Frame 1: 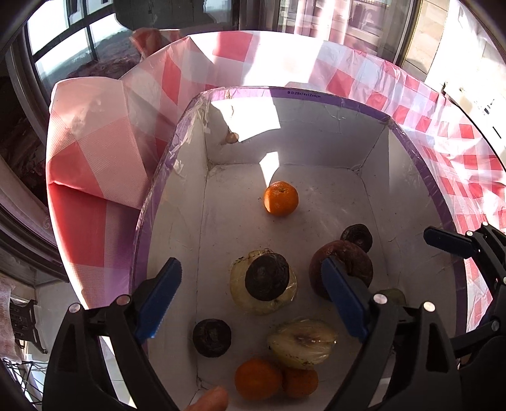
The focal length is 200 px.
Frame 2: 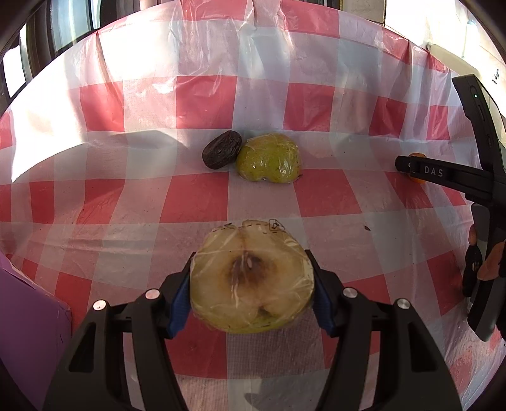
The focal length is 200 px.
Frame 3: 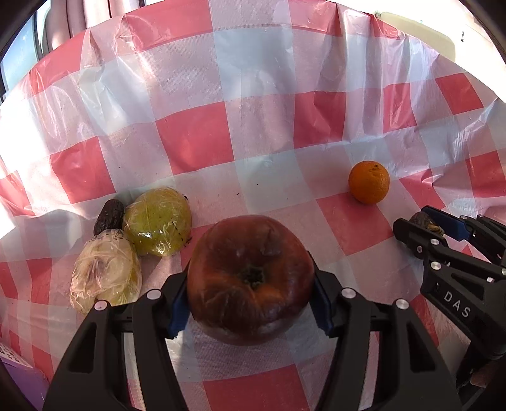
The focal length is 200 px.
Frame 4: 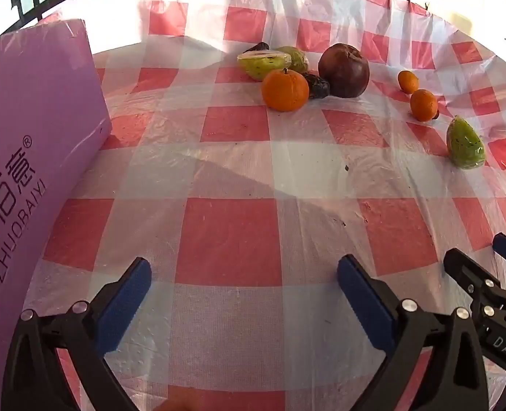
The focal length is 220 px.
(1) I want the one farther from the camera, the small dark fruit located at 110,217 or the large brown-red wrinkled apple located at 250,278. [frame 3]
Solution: The small dark fruit, it's more distant.
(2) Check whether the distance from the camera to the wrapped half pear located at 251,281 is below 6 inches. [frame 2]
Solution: yes
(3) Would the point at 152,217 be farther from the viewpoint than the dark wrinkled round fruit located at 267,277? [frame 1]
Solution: no
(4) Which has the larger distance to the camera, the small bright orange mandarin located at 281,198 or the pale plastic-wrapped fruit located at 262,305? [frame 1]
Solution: The small bright orange mandarin lies farther out.
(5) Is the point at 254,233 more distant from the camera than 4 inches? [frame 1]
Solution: yes
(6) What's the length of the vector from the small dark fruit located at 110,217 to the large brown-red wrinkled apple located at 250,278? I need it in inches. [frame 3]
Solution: Approximately 4.8 inches.
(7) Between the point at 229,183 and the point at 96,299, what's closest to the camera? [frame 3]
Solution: the point at 96,299
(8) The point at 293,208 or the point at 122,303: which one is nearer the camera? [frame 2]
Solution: The point at 122,303 is nearer.
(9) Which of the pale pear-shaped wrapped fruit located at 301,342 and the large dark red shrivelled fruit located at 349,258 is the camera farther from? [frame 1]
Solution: The large dark red shrivelled fruit sits farther back.
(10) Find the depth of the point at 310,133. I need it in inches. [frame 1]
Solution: That's 9.3 inches.
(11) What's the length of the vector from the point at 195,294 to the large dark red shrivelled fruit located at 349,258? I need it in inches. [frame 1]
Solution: 6.2 inches
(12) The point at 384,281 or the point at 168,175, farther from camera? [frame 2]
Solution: The point at 168,175 is more distant.
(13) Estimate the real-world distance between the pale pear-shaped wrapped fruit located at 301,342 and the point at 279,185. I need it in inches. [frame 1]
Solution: Straight line: 6.6 inches.
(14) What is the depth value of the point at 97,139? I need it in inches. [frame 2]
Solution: The camera is 6.0 inches from the point at 97,139.
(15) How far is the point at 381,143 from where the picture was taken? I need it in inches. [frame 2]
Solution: It's roughly 7.9 inches from the lens.
